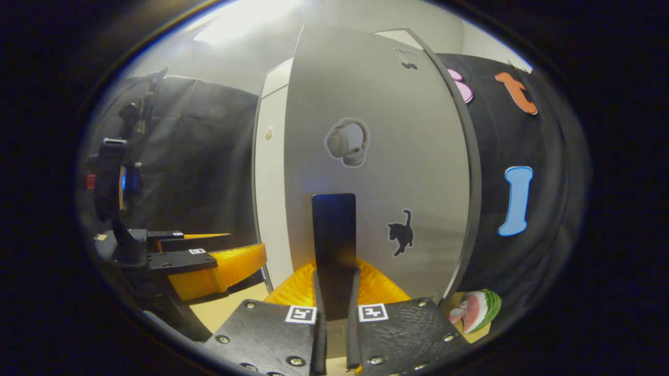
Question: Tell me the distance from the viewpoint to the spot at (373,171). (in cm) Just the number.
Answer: 14.0

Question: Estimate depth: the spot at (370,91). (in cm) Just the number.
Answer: 13.4

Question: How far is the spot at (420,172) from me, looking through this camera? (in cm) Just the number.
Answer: 14.7

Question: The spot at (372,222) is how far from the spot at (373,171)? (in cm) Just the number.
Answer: 5.1

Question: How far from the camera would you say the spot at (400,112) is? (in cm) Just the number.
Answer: 13.9

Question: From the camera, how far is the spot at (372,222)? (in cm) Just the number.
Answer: 14.4

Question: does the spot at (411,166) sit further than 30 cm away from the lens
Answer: no

